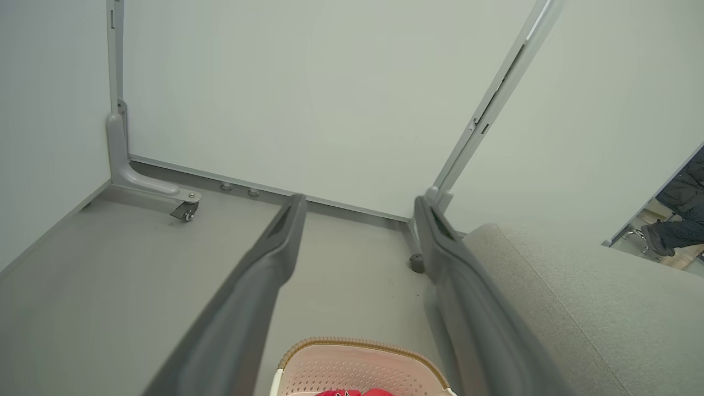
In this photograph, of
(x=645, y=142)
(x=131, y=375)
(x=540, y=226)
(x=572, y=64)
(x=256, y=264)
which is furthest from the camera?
(x=645, y=142)

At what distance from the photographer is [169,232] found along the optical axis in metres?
0.698

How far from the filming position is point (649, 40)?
0.771m

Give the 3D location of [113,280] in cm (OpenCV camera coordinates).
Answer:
(-50.6, 19.7, 55.2)

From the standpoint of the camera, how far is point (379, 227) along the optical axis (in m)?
1.043

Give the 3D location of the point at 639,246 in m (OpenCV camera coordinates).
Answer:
(2.266, 0.461, 2.032)

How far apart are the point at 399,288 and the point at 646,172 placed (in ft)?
3.760

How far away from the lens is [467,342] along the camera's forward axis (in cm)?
6.4

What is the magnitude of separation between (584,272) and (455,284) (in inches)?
25.63

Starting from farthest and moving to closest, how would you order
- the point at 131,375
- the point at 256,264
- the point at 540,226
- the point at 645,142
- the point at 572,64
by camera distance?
the point at 645,142
the point at 572,64
the point at 540,226
the point at 131,375
the point at 256,264

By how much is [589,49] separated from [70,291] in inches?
56.00

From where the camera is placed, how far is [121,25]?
0.593m

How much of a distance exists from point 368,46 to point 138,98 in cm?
61.4

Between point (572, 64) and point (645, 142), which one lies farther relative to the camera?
point (645, 142)

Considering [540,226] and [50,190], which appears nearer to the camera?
[50,190]

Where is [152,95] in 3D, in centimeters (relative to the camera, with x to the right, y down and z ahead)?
(-52.0, -24.1, 68.9)

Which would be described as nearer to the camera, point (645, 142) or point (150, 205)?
point (150, 205)

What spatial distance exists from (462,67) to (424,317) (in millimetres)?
710

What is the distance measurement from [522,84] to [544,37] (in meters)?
0.131

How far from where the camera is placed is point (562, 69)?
0.792m

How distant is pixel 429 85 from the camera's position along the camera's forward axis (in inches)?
30.40

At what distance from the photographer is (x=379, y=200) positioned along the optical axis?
965mm

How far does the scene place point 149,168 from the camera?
2.657ft
